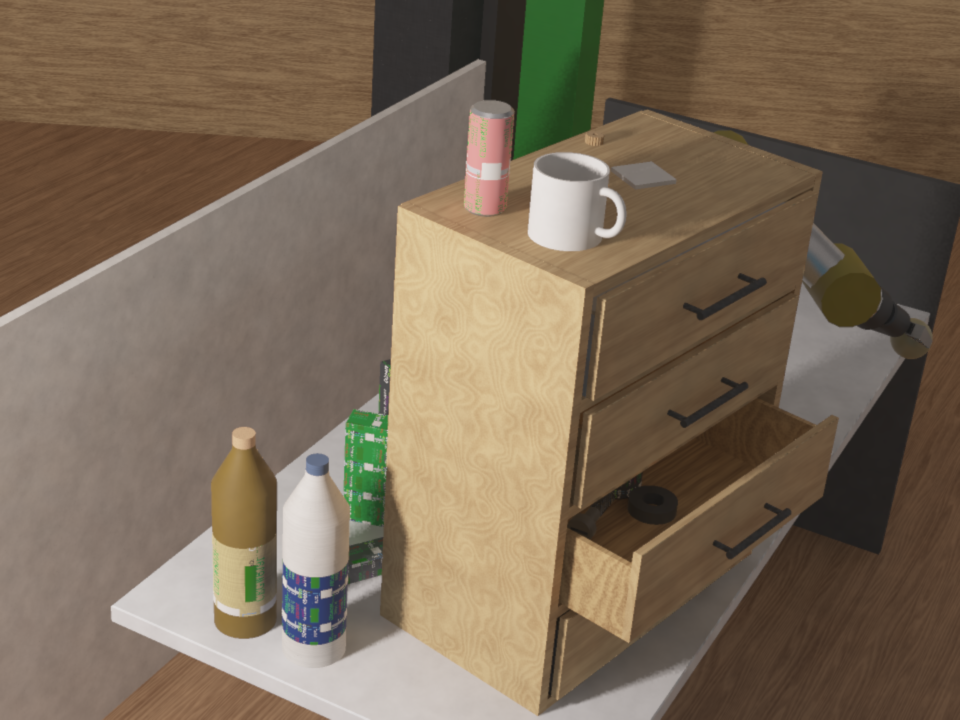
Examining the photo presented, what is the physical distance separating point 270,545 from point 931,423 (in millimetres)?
2349

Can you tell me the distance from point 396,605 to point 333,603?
0.142 m

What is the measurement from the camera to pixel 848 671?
3.178m

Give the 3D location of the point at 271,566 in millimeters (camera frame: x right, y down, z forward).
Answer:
(-285, 283, 2191)

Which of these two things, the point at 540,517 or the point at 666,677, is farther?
the point at 666,677

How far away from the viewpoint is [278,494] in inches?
99.69

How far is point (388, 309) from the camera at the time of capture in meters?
3.457

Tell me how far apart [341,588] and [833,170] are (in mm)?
1556

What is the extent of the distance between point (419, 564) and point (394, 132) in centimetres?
129.9

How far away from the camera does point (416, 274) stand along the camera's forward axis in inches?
78.44

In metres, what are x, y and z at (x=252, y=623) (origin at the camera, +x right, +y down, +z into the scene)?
(-0.315, 0.364, 2.213)

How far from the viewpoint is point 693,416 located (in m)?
2.044

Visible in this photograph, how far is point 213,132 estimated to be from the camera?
537.4 cm

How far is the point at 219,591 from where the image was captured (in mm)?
2199

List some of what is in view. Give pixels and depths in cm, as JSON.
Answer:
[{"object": "bolt", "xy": [590, 517], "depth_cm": 216.6}]

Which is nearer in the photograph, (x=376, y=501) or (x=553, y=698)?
(x=553, y=698)

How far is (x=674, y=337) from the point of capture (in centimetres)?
199.3

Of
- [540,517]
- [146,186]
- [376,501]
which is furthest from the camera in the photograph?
[146,186]
